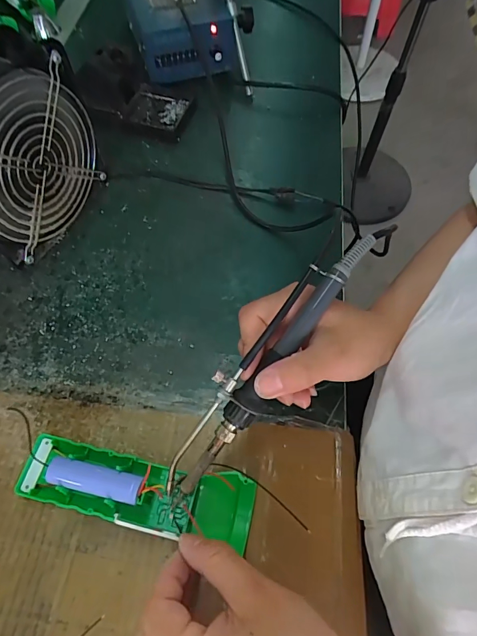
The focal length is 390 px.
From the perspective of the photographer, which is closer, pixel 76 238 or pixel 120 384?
pixel 120 384

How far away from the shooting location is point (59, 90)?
0.980 feet

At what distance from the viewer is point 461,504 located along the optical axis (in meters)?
0.187

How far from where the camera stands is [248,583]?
7.94 inches

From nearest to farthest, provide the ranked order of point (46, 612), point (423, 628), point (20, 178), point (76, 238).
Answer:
point (423, 628), point (46, 612), point (20, 178), point (76, 238)

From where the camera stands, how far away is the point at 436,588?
19.6 cm

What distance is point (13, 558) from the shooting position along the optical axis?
0.259 meters

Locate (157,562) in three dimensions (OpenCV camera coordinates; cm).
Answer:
(-5.4, 16.4, 26.3)

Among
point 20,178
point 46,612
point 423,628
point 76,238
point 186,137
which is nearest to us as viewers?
point 423,628

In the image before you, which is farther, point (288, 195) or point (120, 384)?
point (288, 195)

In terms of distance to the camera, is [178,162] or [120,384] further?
[178,162]

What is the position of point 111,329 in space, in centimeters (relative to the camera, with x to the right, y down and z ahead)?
(-11.2, 1.0, 34.5)

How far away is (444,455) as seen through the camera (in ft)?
0.674

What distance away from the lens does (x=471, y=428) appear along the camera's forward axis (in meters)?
0.191

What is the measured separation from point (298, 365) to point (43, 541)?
0.210m

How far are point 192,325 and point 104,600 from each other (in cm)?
20.6

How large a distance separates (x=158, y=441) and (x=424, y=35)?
0.932 meters

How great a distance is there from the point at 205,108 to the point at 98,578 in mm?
435

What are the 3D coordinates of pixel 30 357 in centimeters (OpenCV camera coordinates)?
(-17.4, 3.3, 32.8)

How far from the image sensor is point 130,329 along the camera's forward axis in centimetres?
34.6

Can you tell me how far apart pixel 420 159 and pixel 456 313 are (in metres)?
1.127

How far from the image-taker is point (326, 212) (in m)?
0.415

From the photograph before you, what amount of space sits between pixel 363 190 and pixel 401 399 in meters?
1.058
